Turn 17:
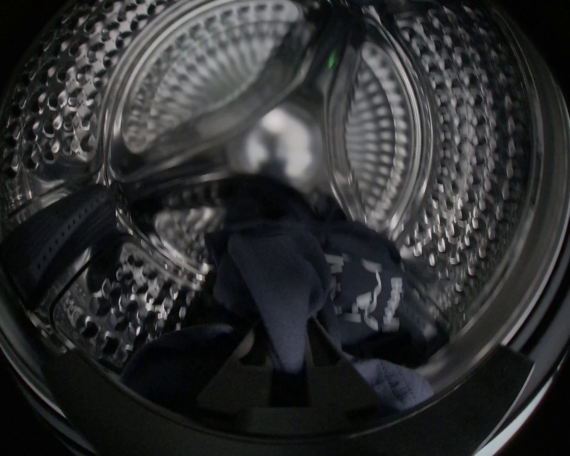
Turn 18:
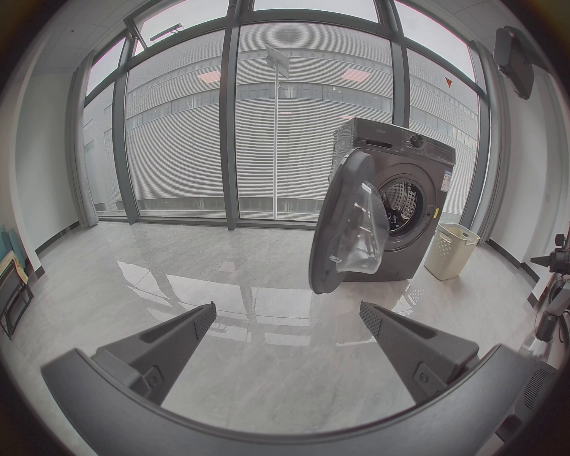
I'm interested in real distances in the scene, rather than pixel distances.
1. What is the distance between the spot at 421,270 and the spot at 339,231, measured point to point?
around 113.1 centimeters
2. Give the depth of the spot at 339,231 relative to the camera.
around 31.5 centimeters
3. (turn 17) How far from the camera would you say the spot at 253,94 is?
around 11.9 centimeters
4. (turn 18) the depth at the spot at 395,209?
around 84.0 centimeters
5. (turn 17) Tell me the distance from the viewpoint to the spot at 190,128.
around 12.9 centimeters
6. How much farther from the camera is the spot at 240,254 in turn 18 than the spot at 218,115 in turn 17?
95.8 centimeters
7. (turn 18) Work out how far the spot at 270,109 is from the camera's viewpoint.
around 109.0 centimeters
